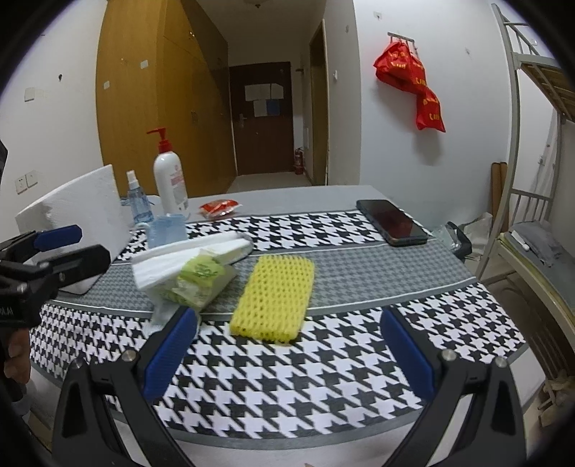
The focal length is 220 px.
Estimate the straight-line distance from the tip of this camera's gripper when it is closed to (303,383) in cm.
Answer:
7.6

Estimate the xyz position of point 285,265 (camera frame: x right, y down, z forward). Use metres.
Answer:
(-0.003, 0.025, 0.255)

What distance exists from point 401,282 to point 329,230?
0.504ft

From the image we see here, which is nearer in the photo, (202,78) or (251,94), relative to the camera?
(202,78)

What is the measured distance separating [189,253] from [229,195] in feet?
1.252

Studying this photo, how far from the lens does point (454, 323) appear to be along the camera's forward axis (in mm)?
175

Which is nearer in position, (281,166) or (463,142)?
(463,142)

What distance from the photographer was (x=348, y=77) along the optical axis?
1140mm

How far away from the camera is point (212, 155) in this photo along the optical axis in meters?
2.388

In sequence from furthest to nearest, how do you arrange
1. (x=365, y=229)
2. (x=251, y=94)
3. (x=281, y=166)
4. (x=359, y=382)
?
(x=281, y=166), (x=251, y=94), (x=365, y=229), (x=359, y=382)

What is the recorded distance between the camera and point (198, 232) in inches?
14.80

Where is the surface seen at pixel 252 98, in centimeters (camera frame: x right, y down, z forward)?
(-59.9, -249.1, 312.1)

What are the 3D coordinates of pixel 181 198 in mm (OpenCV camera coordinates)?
(-215, -94, 403)

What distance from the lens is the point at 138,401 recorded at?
4.2 cm

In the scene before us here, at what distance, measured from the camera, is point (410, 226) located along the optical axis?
0.336 meters

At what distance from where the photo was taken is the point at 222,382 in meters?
0.149

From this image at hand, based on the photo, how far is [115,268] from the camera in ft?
0.943

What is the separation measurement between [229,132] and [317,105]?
1.567m

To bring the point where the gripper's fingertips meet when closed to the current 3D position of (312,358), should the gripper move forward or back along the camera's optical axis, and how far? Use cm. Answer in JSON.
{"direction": "forward", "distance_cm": 4.0}

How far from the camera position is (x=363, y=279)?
0.826 feet

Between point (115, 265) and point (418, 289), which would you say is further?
point (115, 265)

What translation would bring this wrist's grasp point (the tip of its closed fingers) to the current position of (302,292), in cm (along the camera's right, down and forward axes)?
(1.3, 1.1, 8.8)

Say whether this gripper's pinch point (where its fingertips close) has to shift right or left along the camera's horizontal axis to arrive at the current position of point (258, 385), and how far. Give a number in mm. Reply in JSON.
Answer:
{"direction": "left", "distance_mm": 24}

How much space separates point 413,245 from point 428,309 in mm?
135

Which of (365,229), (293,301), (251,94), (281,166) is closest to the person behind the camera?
(293,301)

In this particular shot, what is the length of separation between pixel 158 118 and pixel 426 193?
1.941m

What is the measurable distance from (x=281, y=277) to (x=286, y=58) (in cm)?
405.6
